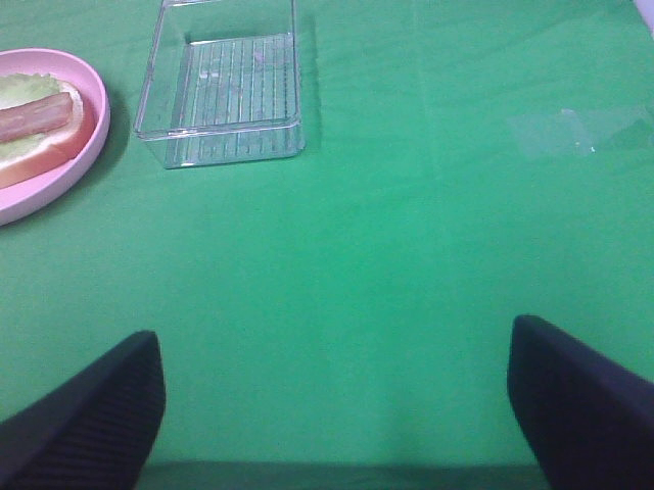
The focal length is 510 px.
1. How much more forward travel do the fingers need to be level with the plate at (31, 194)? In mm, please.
285
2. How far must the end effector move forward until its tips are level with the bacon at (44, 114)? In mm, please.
355
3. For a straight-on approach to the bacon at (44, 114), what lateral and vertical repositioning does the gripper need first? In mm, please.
237 left, 3 up
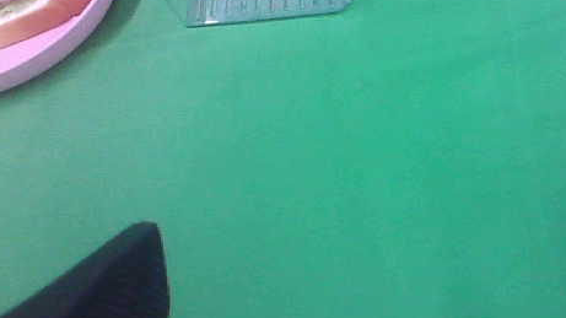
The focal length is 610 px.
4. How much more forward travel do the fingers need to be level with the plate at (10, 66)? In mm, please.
284
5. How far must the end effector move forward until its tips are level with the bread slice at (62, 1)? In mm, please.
342
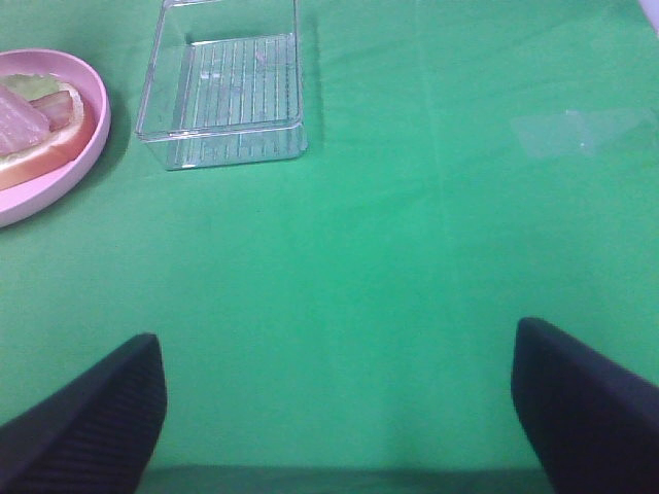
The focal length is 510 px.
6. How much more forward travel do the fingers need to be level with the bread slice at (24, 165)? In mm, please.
326
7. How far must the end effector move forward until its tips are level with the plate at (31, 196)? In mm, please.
285
